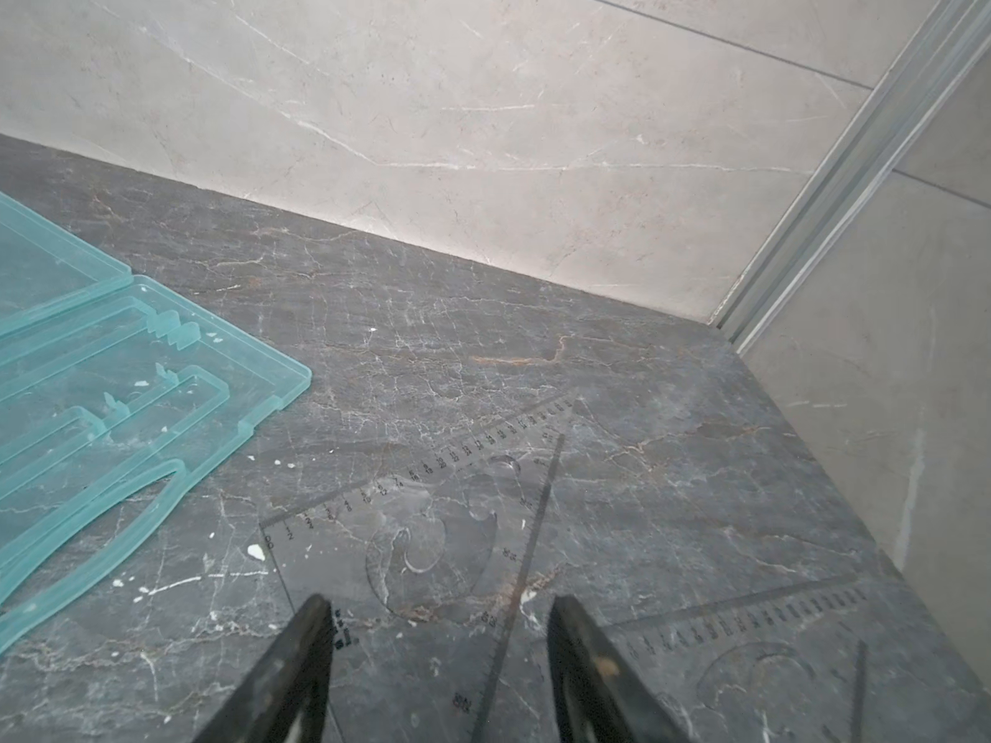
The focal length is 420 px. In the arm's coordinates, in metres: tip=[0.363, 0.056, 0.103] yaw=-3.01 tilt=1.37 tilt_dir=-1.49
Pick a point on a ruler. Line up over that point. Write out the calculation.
Ruler: pixel (417, 546)
Going straight down, the gripper lands at: (389, 736)
Gap right in the image ≈ 0.005 m
Gap up in the image ≈ 0.070 m
Image right, in the arm's axes = (cos(yaw), sin(yaw)) = (cos(-3.01), sin(-3.01)) = (-0.991, -0.131)
Image up, in the arm's axes = (-sin(yaw), cos(yaw)) = (0.131, -0.991)
Move = gap right × image right + gap up × image up = 0.005 × (-0.991, -0.131) + 0.070 × (0.131, -0.991) = (0.004, -0.070) m
New position = tip + move = (0.363, 0.056) + (0.004, -0.070) = (0.367, -0.014) m
Length of the move = √(0.004² + (-0.070)²) = 0.070 m
Lined up to begin with (within 0.02 m)? 0.070 ≥ 0.02, so no
